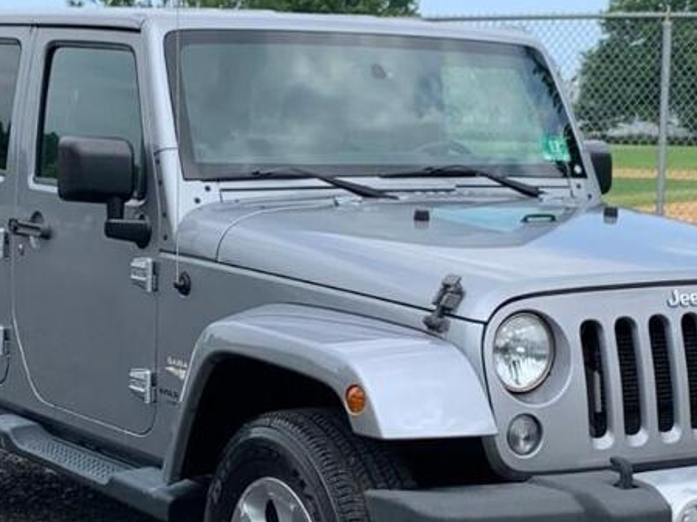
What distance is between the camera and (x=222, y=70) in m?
5.18

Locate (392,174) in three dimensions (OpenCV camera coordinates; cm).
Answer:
(14, -27, 527)

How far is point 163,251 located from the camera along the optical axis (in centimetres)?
493

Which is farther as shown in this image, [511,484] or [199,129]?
[199,129]

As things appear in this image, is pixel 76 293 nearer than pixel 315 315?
No

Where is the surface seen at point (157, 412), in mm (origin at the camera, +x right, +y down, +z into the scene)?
(-579, 459, 4988)

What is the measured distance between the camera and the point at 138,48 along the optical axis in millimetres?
5182

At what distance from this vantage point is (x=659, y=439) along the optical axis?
4.02 metres

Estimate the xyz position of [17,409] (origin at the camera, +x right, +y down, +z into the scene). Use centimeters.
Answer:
(-117, 53, 583)

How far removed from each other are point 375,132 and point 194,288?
907 millimetres

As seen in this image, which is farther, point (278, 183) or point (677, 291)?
point (278, 183)

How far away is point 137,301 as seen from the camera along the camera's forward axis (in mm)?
5068

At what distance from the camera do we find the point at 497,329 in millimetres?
3920

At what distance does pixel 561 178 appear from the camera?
5617 mm

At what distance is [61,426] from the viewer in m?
5.60

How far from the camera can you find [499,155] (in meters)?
5.54

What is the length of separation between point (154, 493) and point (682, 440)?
1.57 metres

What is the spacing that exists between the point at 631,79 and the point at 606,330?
7661 millimetres

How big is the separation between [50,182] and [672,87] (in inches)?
266

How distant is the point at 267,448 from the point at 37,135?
6.47ft

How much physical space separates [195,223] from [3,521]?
224 cm
